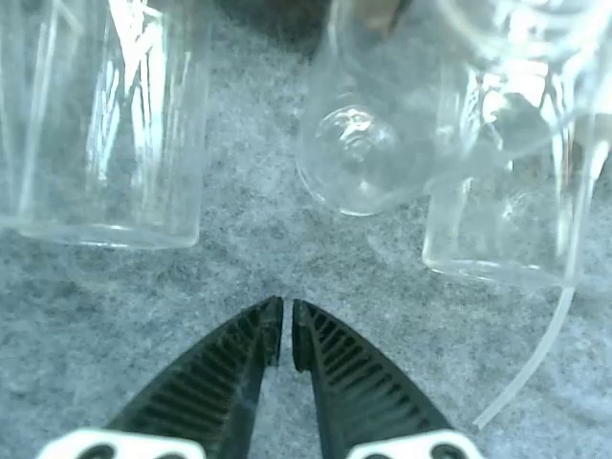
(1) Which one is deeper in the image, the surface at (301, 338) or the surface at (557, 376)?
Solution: The surface at (557, 376).
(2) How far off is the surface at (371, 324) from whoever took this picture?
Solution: 138 mm.
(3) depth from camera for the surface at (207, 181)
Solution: 136 mm.
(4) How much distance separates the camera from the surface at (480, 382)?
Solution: 141 mm.
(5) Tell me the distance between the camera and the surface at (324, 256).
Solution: 138 mm.
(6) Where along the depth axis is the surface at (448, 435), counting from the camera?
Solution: 77 mm.
